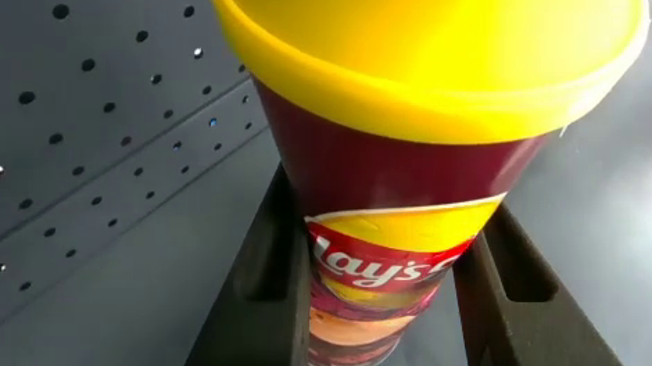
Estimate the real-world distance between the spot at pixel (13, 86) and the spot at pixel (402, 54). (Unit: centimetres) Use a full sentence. Measured point to point, the spot at pixel (13, 86) and the spot at pixel (402, 54) are 17.0 centimetres apart.
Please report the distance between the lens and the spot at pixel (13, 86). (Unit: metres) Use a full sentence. Looking through the camera, the spot at pixel (13, 86) is about 0.168 metres away.
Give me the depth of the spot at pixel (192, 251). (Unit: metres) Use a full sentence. From the lens, the spot at pixel (192, 251) is about 0.270 metres away.
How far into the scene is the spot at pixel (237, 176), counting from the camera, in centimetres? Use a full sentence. From the lens, the spot at pixel (237, 176) is about 29.8 centimetres away.
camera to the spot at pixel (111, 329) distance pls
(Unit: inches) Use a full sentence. The distance between the lens and the spot at pixel (111, 329) is 9.7 inches.
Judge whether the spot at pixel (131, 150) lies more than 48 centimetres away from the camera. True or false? False.
